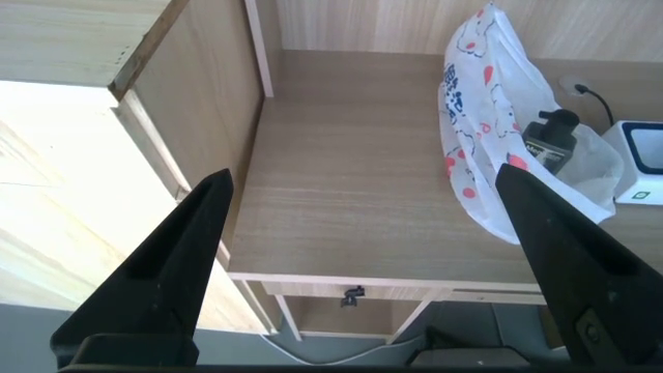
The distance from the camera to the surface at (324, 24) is 62.2 centimeters.
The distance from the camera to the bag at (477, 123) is 44.4 centimeters.
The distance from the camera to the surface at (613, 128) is 48.8 centimeters.
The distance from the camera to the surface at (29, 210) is 41.6 centimeters.
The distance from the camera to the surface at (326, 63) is 64.8 centimeters.
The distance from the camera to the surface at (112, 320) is 7.2 centimeters.
